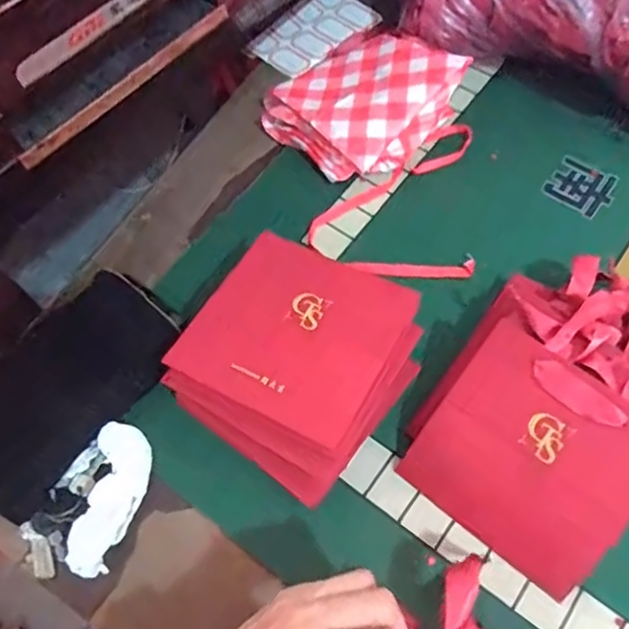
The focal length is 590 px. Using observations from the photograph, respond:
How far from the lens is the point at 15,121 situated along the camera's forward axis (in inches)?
15.59

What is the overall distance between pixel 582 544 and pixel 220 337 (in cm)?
28.2

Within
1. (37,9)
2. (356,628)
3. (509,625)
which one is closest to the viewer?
(356,628)

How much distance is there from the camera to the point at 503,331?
42.4 cm

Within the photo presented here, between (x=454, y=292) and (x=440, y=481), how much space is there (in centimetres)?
16.4

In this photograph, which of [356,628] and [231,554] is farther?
[231,554]

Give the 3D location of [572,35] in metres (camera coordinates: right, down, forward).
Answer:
(0.229, -0.248, 0.524)

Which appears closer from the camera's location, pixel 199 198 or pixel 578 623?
pixel 578 623

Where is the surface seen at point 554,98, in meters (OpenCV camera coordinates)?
(0.238, -0.214, 0.587)

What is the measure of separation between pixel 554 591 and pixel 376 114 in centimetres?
41.2

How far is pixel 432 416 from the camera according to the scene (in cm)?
43.2

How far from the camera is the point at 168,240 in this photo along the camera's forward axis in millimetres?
557

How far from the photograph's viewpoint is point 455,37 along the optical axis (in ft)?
1.92

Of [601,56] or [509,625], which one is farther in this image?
[601,56]

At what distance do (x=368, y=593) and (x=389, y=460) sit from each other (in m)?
0.14

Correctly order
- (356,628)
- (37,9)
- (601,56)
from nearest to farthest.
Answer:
(356,628) → (37,9) → (601,56)

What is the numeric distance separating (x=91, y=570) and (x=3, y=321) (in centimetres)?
29.2

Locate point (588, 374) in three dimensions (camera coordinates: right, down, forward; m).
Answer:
(0.188, 0.041, 0.405)

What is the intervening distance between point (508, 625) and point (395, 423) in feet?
0.51

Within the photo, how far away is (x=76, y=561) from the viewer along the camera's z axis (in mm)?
421

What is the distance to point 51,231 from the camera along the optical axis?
566 mm

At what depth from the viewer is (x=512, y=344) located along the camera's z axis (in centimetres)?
42.0

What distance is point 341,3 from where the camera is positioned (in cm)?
68.1
